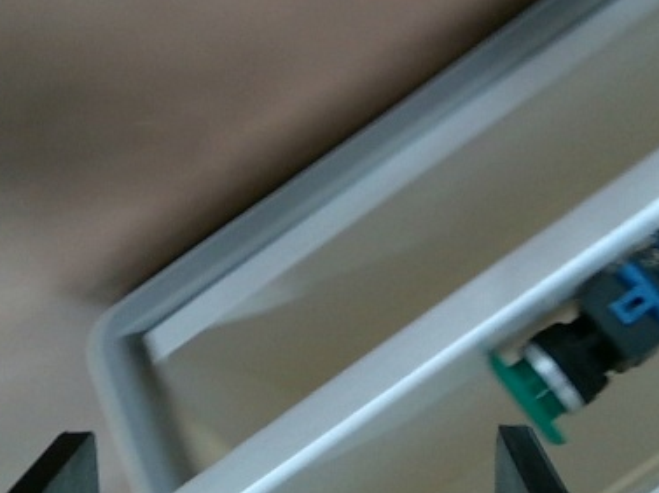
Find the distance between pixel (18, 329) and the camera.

About 251 mm.

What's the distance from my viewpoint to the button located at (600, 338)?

About 225 mm.

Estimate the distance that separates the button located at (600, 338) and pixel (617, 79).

About 87 mm.

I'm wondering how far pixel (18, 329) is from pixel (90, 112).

About 106 mm.

